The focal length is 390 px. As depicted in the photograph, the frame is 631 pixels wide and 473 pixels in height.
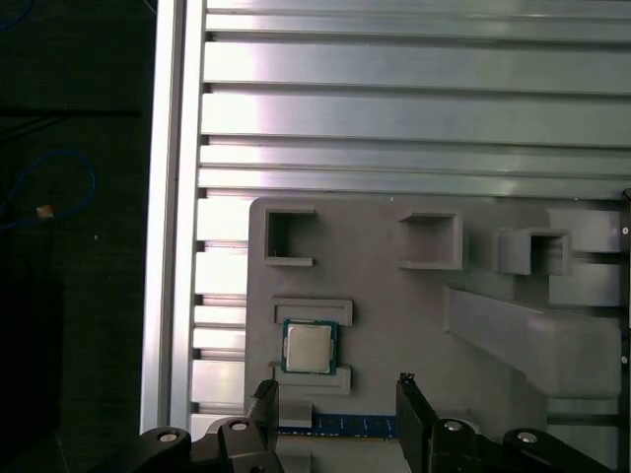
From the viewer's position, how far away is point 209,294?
0.291 metres

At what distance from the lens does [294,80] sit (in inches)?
11.49

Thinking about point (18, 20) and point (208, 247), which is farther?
point (18, 20)

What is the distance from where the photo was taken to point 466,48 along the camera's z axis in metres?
0.292

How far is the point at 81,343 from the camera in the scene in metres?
1.143

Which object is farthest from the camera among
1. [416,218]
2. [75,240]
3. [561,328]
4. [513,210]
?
[75,240]

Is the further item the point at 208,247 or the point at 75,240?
the point at 75,240

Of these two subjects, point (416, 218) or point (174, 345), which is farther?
point (174, 345)

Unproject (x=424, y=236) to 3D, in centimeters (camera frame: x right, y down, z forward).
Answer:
(7.8, -0.4, 28.1)

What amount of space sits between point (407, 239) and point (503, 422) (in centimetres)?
14.8

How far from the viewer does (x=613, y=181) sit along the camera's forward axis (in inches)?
11.34

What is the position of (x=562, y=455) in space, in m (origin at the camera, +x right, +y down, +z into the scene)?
(0.060, 0.053, 0.094)

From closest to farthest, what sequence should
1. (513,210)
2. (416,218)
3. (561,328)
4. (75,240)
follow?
(561,328) → (416,218) → (513,210) → (75,240)

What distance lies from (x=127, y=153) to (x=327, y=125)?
3.477ft

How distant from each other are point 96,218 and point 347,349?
1.121 metres

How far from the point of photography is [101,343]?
114.2 cm

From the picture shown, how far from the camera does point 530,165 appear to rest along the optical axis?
28.9 centimetres

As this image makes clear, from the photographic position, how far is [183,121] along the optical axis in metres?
0.292

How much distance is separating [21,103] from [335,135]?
4.315 ft

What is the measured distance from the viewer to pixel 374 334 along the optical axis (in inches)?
11.00

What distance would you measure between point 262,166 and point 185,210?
66mm

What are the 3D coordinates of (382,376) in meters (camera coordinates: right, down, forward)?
(0.047, 0.097, 0.279)

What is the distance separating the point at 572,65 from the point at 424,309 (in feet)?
0.706
